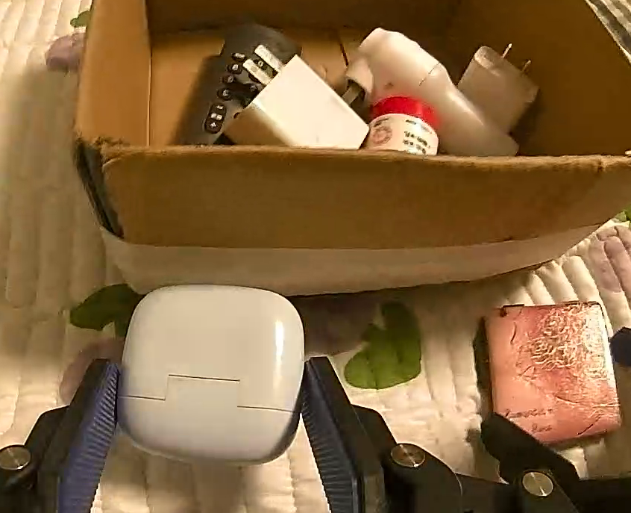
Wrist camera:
Of the spot at (549, 332) and the spot at (77, 313), which one is farther from the camera?
Answer: The spot at (549, 332)
Where along the depth axis is the spot at (303, 320), counting from the camera, in mm? Roughly is fine.
Answer: 189mm
Find the depth of the spot at (541, 381). Answer in mm. Roughly is fine.
Answer: 190mm
Between the spot at (576, 463) and the spot at (526, 129), what's closest to the camera?
Answer: The spot at (576, 463)
In this picture, how far from the camera is the spot at (528, 124), in mm? Roughly is fine.
Answer: 237mm
